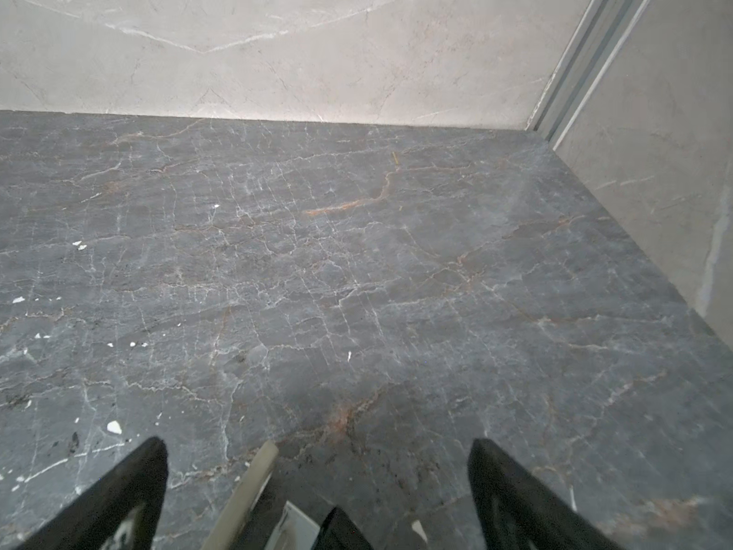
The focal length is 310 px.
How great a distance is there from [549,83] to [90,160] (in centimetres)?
54.7

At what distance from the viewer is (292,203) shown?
28.0 cm

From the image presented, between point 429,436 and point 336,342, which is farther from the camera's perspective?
point 336,342

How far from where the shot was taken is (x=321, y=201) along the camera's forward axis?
28.9 cm

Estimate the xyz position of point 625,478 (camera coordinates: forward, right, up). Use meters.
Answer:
(0.183, 0.132, -0.099)

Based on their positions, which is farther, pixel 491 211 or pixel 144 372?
pixel 491 211

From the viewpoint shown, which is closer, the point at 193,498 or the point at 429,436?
the point at 193,498

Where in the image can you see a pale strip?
(251, 486)

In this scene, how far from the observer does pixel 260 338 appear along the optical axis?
0.633 feet

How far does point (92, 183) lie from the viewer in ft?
0.85

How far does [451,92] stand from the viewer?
0.42 meters

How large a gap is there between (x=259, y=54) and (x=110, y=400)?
369 mm

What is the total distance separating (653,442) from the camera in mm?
199

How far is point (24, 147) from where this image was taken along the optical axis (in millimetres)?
277

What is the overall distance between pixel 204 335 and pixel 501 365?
19.2 centimetres

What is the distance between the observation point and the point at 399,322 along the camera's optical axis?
219 millimetres

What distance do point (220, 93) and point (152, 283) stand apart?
27.9 centimetres

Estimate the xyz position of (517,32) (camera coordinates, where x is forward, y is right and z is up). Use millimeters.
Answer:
(388, 170, 263)
